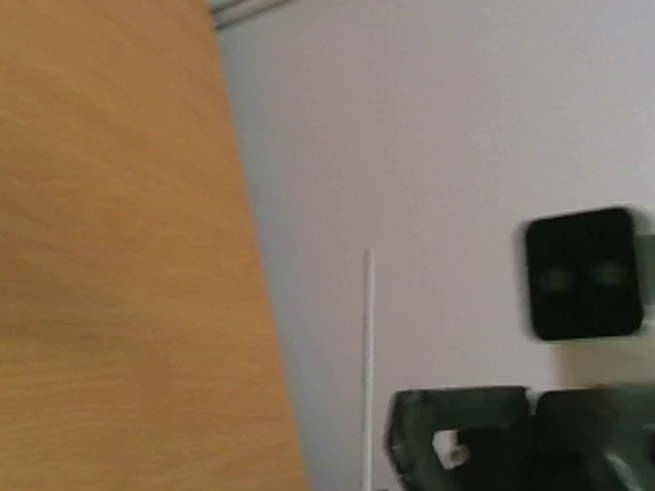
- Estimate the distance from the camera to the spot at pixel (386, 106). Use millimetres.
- The camera is 876mm from the spot at pixel (386, 106).
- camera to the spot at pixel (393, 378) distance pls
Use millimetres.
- The depth is 805mm.
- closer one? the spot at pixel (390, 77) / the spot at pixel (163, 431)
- The nearer one is the spot at pixel (163, 431).
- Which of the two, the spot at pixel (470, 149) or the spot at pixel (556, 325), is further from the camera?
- The spot at pixel (470, 149) sits farther back.
